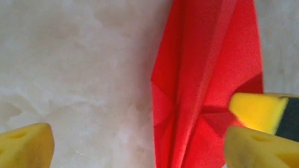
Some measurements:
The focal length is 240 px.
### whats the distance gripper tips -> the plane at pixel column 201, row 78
approx 105 mm

